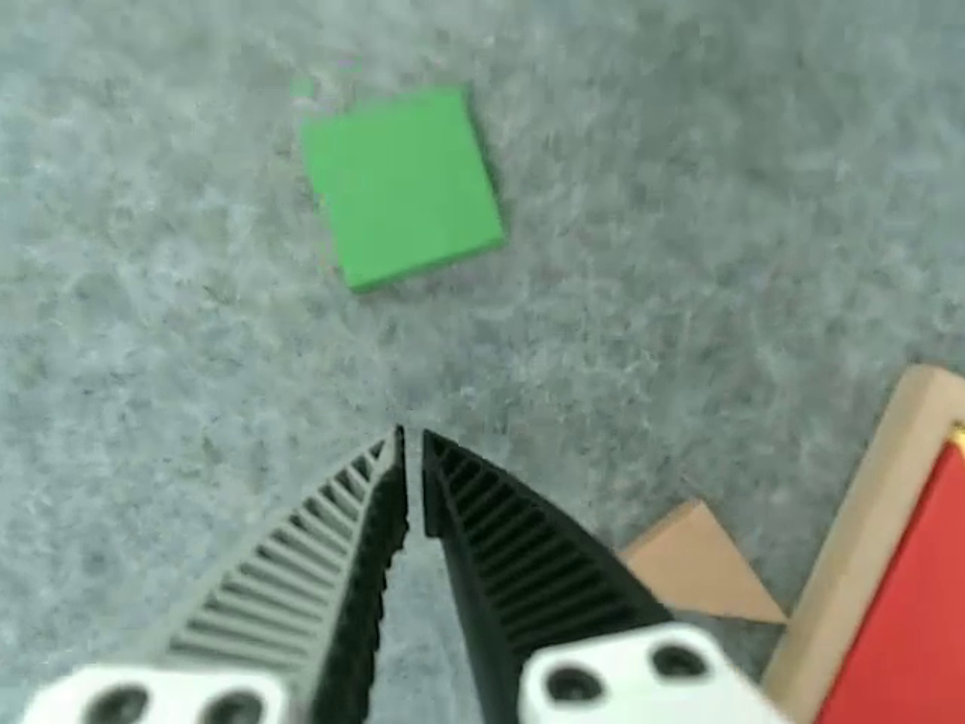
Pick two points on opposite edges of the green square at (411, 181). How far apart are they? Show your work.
True span ≈ 3.7 cm
Opposite edges: (322, 209), (484, 160)
Apparent span = √((484 − 322)² + (209 − 160)²) = 169 px
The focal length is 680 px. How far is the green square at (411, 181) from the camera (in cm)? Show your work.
Distance = focal length × true span / apparent span = 680 × 3.7 / 169 = 14.9 cm
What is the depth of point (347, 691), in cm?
8.5
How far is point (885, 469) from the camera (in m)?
0.150
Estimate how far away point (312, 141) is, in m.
0.146
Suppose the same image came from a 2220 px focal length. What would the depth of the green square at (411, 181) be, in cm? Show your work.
Distance = focal length × true span / apparent span = 2220 × 3.7 / 169 = 48.6 cm
